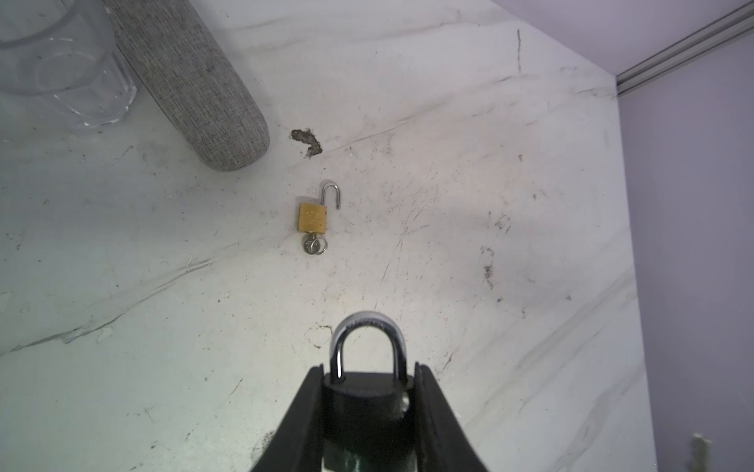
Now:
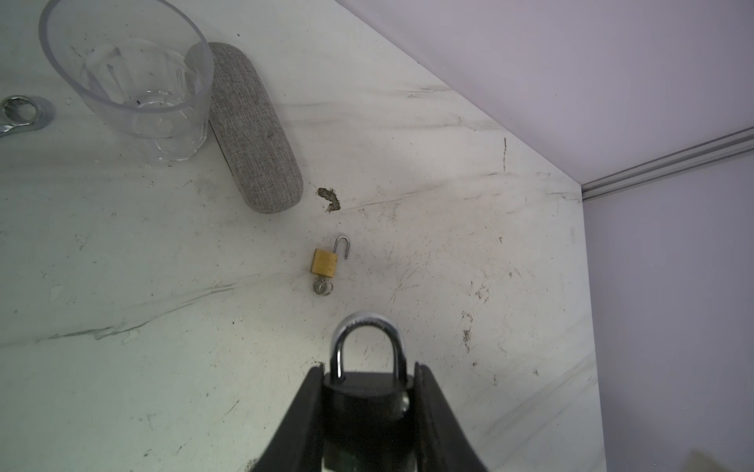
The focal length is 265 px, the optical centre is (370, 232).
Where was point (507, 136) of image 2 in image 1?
[520, 27]
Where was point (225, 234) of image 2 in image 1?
[188, 203]
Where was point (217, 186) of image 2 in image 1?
[165, 148]
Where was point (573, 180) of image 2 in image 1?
[605, 72]
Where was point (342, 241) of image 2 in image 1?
[330, 189]
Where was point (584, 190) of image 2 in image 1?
[620, 82]
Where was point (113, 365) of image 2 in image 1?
[93, 366]
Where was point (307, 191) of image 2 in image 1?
[278, 136]
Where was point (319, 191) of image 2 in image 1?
[293, 134]
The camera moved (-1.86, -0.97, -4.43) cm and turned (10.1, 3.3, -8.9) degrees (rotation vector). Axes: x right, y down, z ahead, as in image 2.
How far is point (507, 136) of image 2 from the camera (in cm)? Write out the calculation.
In image 1: (520, 27)
Lens distortion: small, but non-square pixels can throw off triangulation
Estimated depth ≈ 52.1 cm
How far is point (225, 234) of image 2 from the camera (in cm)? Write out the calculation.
In image 1: (188, 203)
Lens distortion: small
Without the rotation = (188, 203) rotated by (-10.1, -3.3, 8.9) degrees = (171, 220)
Disparity in x = 171 - 225 = -54 px
Pixels from centre = 171 - 370 = -199 px
Depth = (focal length · move right - pixels from centre · move ahead) / disparity = (265 · (-1.86) - (-199) · (-4.43)) / (-54) = (-492.9 - 881.57) / (-54) = -1374.47 / (-54) = 25.5 cm
